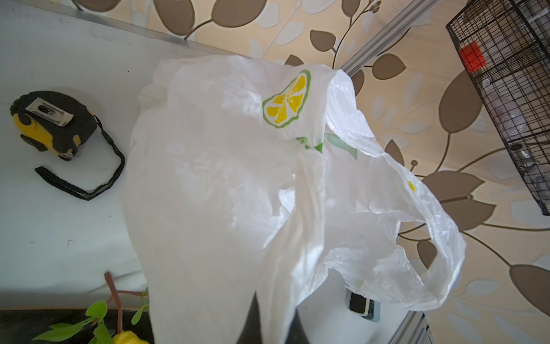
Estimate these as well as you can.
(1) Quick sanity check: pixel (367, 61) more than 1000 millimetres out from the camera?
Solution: no
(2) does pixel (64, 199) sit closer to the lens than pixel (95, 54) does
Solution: yes
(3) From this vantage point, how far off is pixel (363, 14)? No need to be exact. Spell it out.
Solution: four hundred ninety-four millimetres
